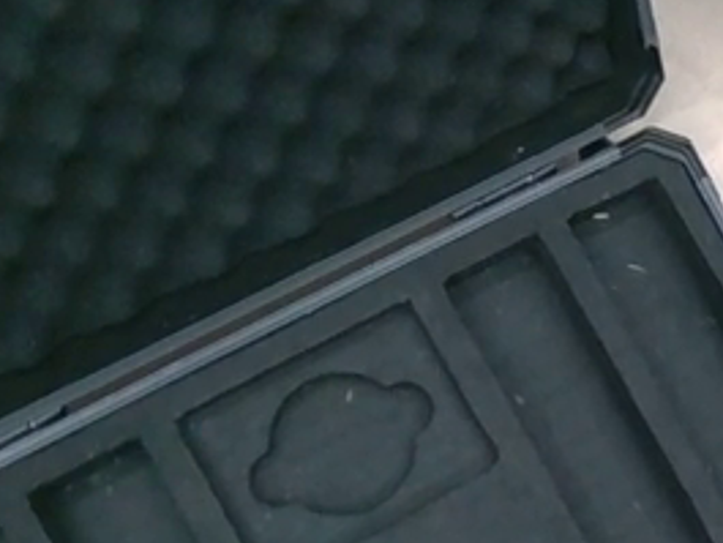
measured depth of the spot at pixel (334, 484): 0.433 metres
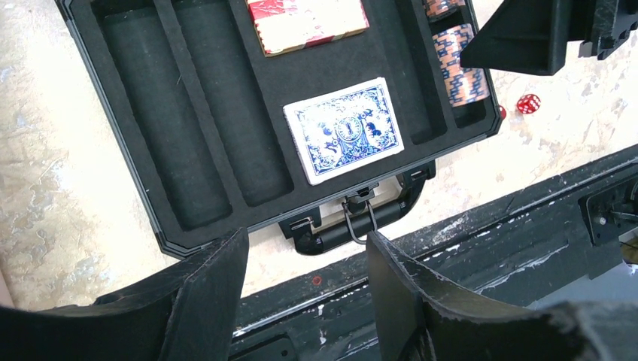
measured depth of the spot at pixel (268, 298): 0.321 metres
